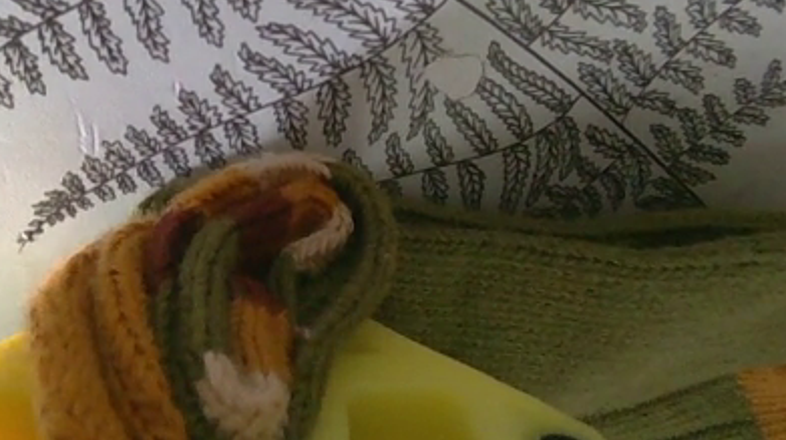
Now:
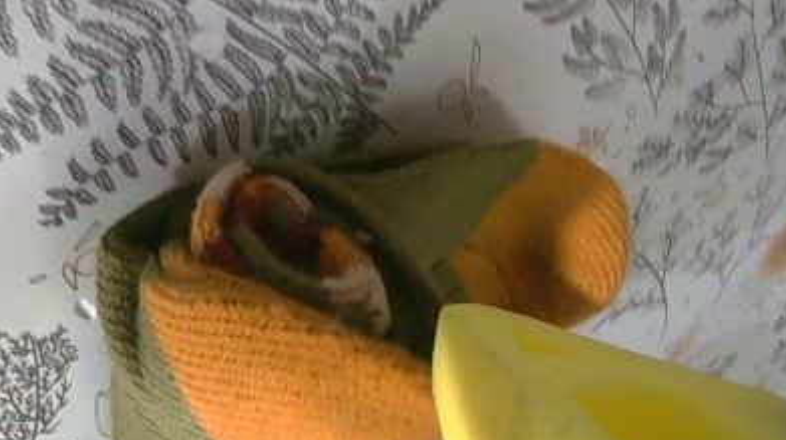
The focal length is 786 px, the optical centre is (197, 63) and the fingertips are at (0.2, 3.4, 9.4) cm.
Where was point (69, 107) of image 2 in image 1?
[236, 137]
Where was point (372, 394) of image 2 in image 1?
out of view
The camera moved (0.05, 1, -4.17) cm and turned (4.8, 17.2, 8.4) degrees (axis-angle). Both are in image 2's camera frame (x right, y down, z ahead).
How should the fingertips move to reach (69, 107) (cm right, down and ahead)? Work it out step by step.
Same point in image 1: (236, 137)
Lens distortion: small
With the camera's turn undone = (236, 137) rotated by (-4.8, -17.2, -8.4) degrees = (12, 219)
Disparity in y = 219 - 107 = 112 px
Pixels from centre = 219 - 63 = 156 px
Depth = (focal length * move down - pixels from centre * move ahead) / disparity = (786 * 1 - 156 * (-4.17)) / 112 = (786 - (-650.52)) / 112 = 1436.52 / 112 = 12.8 cm
Right of the camera = (x - centre x) * depth / focal length = (69 - 197) * 12.8 / 786 = -2.1 cm
Down from the camera = (y - centre y) * depth / focal length = (107 - 63) * 12.8 / 786 = 0.7 cm
Offset = (right, down, depth) - fingertips = (-2.1, 0.7, 12.8) - (0.2, 3.4, 9.4) = (-2.3, -2.7, 3.4) cm
Between the fingers? no
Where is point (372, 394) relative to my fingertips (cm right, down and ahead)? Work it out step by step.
Same point in image 1: out of view, so can't triangulate
Estimated depth ~ 11.3 cm
Right of the camera = (x - centre x) * depth / focal length = (372 - 197) * 11.3 / 786 = 2.5 cm
Down from the camera = (y - centre y) * depth / focal length = (394 - 63) * 11.3 / 786 = 4.8 cm
Offset = (right, down, depth) - fingertips = (2.5, 4.8, 11.3) - (0.2, 3.4, 9.4) = (2.3, 1.4, 1.9) cm
Between the fingers? no
